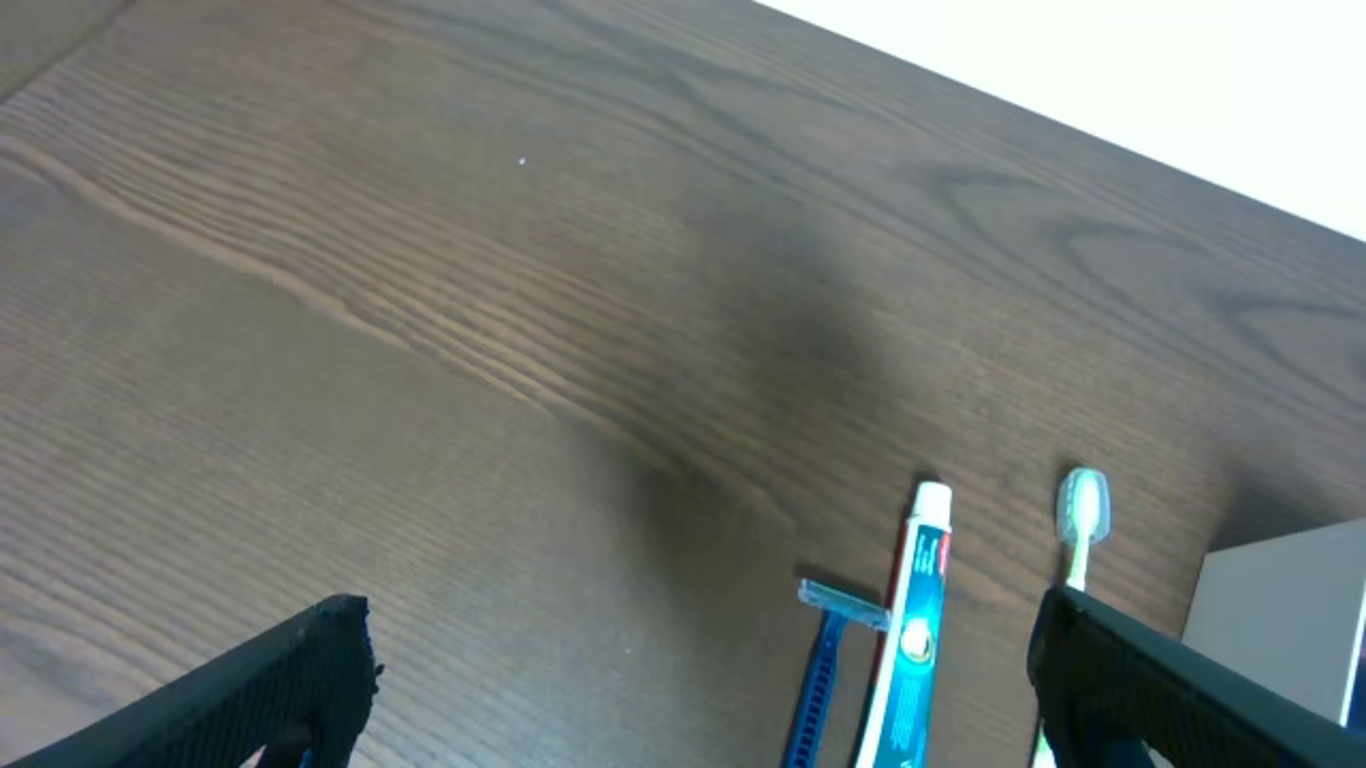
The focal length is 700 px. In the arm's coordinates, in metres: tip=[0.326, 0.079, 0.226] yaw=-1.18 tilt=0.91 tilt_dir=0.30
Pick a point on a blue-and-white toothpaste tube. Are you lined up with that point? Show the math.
Blue-and-white toothpaste tube: at (899, 660)
Spot straight below the gripper: (618, 688)
Error right in the image ≈ 0.124 m
Error up in the image ≈ 0.013 m
Image right, in the arm's axes = (cos(yaw), sin(yaw)) = (cos(-1.18), sin(-1.18)) = (0.381, -0.925)
Image up, in the arm's axes = (-sin(yaw), cos(yaw)) = (0.925, 0.381)
Move = error right × image right + error up × image up = 0.124 × (0.381, -0.925) + 0.013 × (0.925, 0.381) = (0.059, -0.110) m
Target = tip + move = (0.326, 0.079) + (0.059, -0.110) = (0.385, -0.031) m
Distance to move = √(0.059² + (-0.110)²) = 0.125 m
Lined up (within 0.02 m)? 0.125 ≥ 0.02, so no
